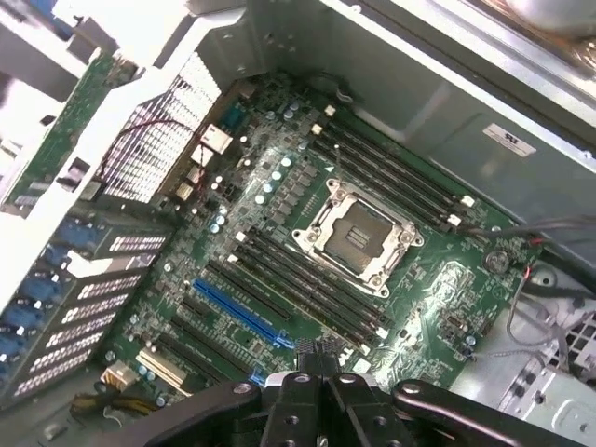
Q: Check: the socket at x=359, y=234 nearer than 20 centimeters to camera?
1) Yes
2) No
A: 2
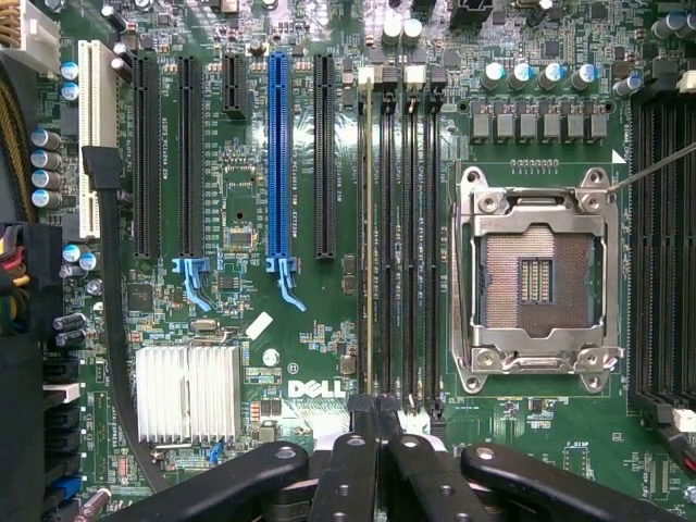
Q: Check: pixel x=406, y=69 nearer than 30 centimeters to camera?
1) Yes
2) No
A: 1
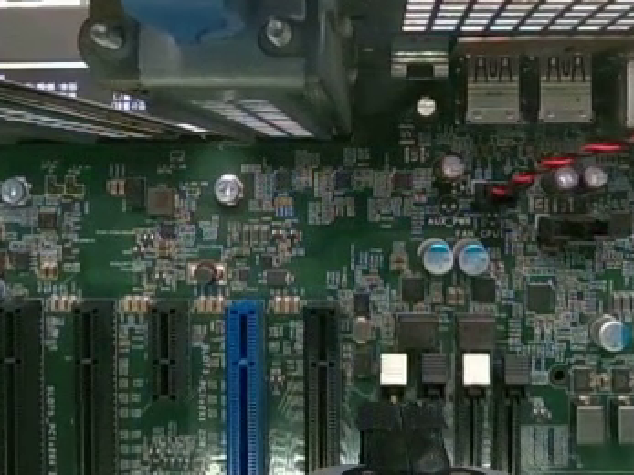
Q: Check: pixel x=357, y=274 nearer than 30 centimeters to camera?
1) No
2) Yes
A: 2
